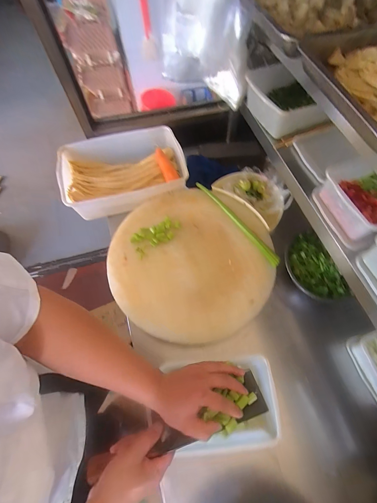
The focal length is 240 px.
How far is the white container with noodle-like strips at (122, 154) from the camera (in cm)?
80.0
